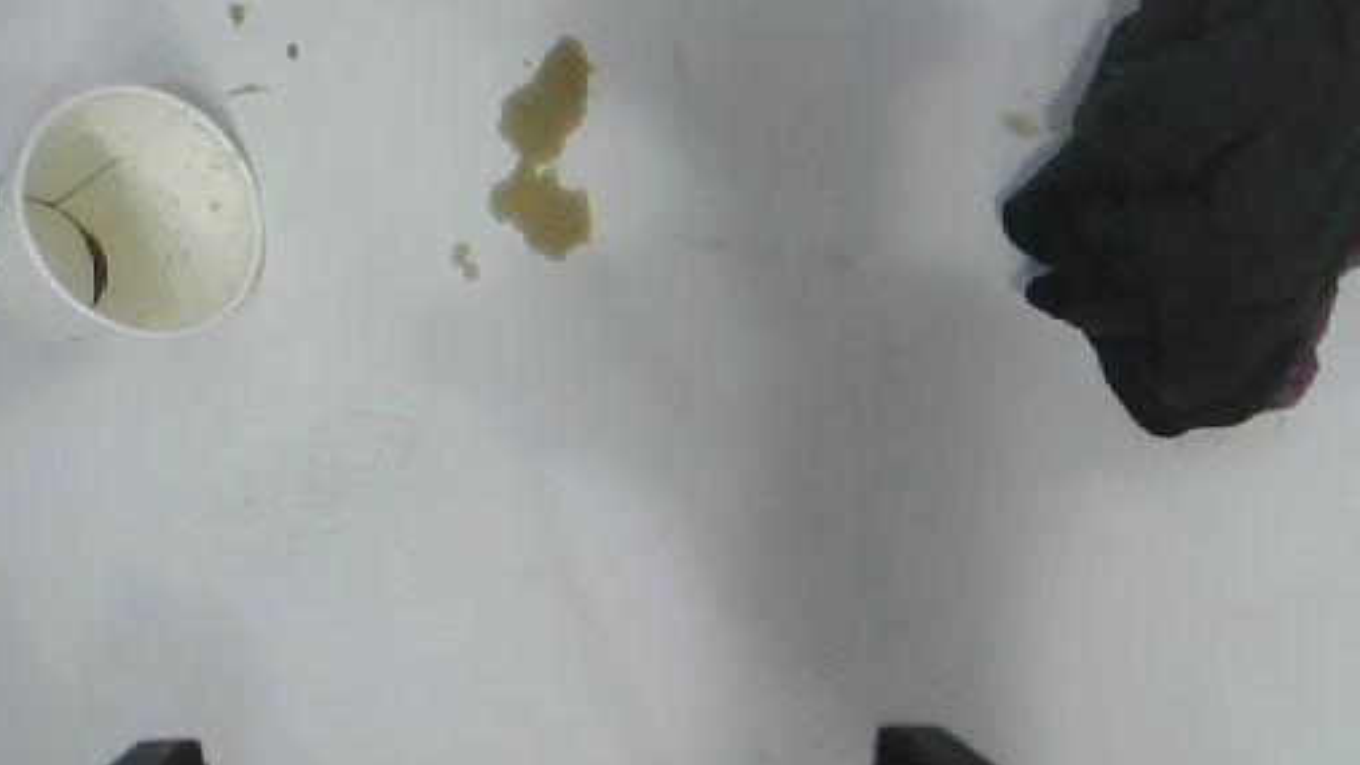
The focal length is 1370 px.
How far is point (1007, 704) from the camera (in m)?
0.334
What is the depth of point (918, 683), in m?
0.348
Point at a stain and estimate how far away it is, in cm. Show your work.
Pixel: (545, 210)
Edges: (539, 253), (543, 60)
Span in the image = sqrt((543 - 539)^2 + (253 - 60)^2) = 193 px
Physical span ≈ 5.5 cm
Distance from the camera = focal length * physical span / span in the image = 1370 * 5.5 / 193 = 39.0 cm
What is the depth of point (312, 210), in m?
0.470
